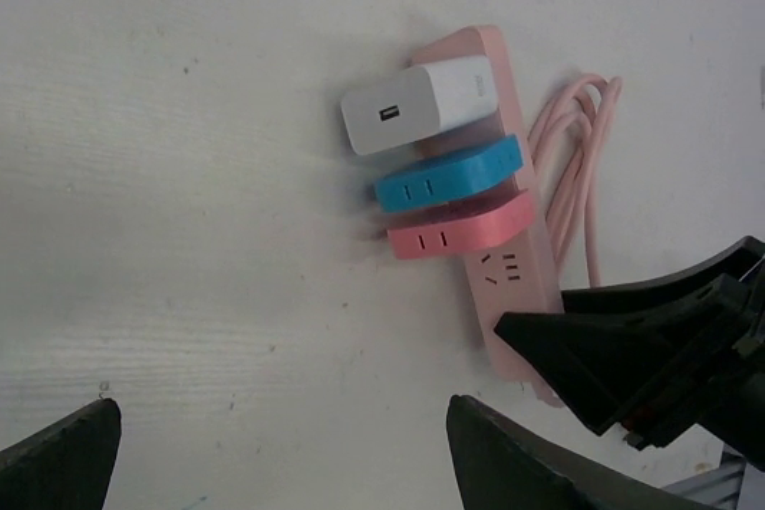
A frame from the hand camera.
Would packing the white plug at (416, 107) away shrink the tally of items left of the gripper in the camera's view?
no
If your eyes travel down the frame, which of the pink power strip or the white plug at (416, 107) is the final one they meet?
the pink power strip
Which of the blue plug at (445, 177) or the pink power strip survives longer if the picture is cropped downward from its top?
the pink power strip
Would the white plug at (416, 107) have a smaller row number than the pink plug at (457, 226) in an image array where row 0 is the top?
yes
